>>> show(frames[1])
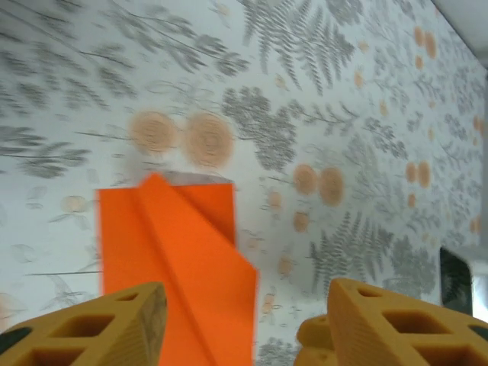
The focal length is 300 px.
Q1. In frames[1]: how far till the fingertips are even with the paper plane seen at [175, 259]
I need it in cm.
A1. Around 8.0 centimetres.

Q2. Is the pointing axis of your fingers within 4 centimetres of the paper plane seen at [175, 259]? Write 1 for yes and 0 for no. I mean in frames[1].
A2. 0

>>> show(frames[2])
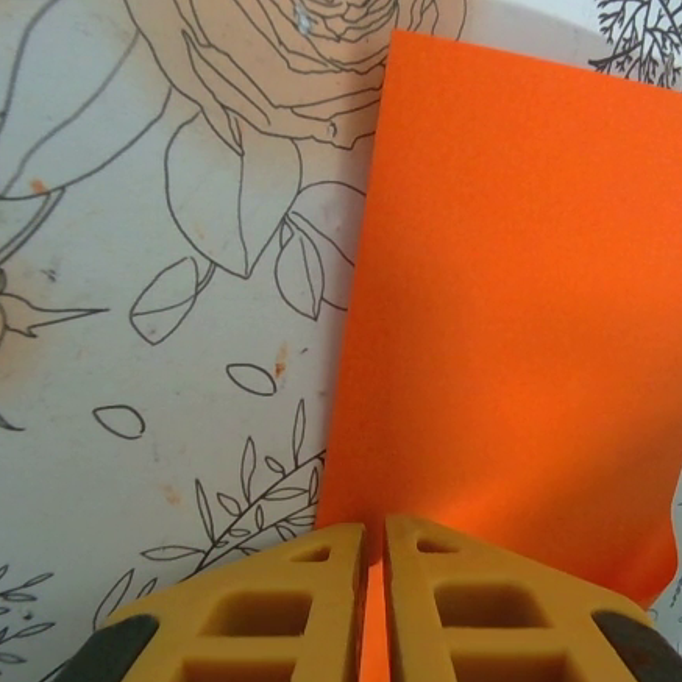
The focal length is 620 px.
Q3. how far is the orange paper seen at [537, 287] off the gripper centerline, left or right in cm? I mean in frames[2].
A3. Right: 2.5 centimetres.

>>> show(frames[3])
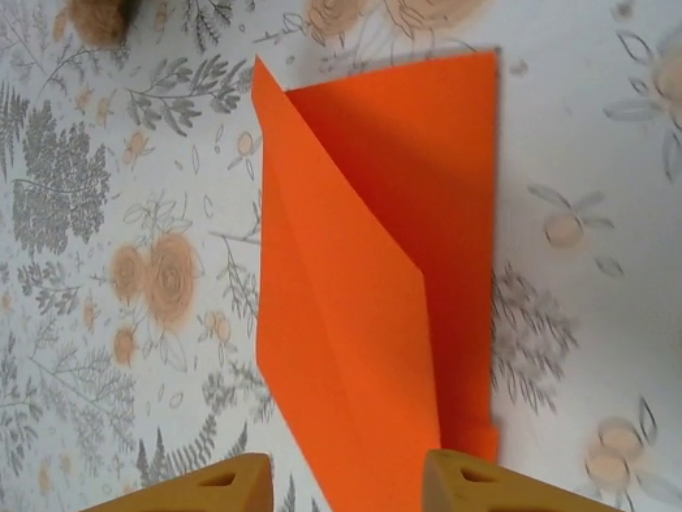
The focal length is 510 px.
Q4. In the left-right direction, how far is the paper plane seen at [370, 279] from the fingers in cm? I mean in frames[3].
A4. Right: 0.6 centimetres.

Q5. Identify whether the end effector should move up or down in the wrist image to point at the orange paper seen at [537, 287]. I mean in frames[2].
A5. Up.

